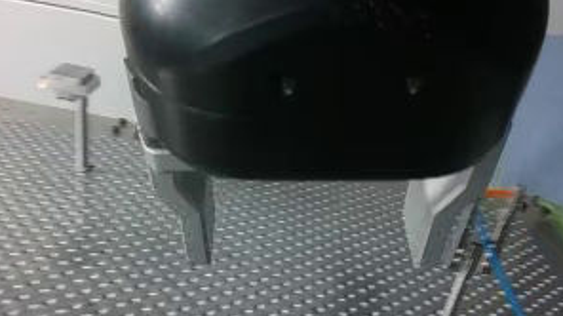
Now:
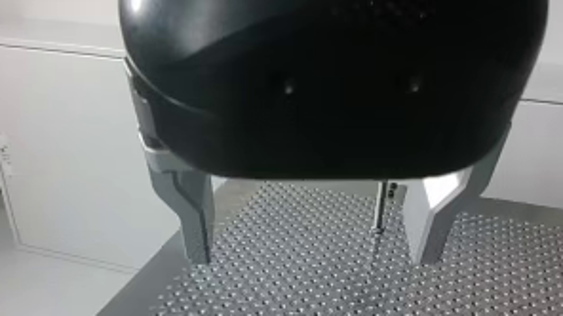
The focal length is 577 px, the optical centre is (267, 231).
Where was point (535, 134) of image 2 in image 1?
hidden
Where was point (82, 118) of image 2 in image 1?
out of view
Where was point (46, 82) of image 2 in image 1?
out of view
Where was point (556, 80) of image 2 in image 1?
hidden
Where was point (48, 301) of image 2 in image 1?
out of view
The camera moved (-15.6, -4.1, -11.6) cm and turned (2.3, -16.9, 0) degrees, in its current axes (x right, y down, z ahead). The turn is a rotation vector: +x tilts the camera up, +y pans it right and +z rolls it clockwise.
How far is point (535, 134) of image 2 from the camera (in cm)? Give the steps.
In image 1: hidden, so can't triangulate
Depth: about 124.7 cm
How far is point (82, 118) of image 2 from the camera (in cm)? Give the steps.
In image 1: out of view, so can't triangulate
Depth: about 162.8 cm
